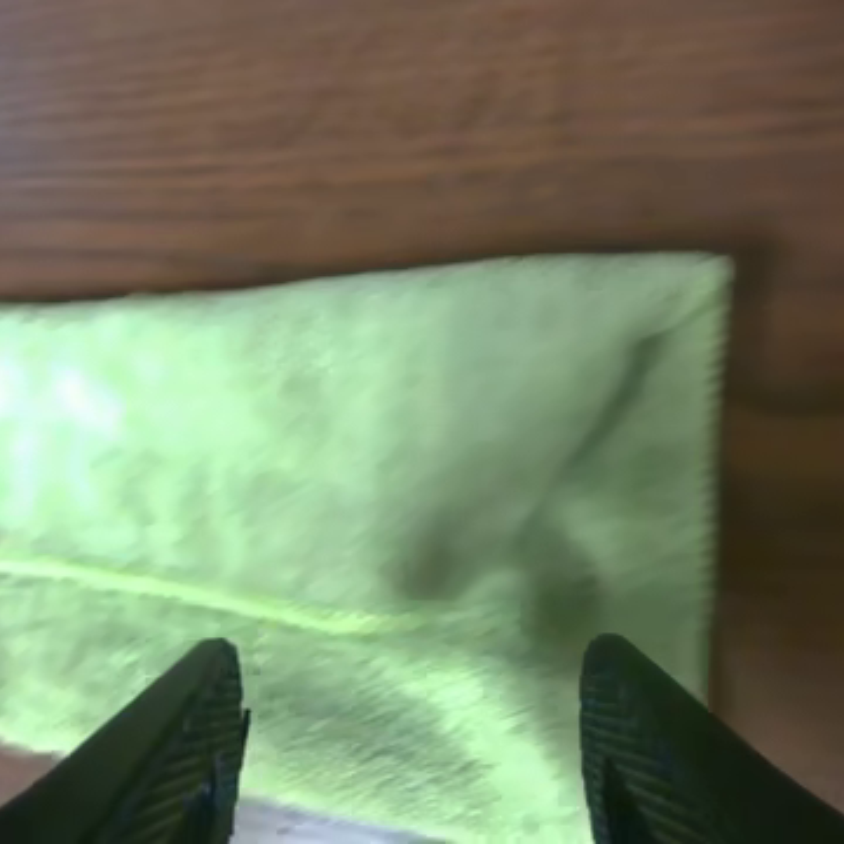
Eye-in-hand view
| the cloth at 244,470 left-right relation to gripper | Left. |
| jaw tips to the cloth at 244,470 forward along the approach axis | 77mm. |
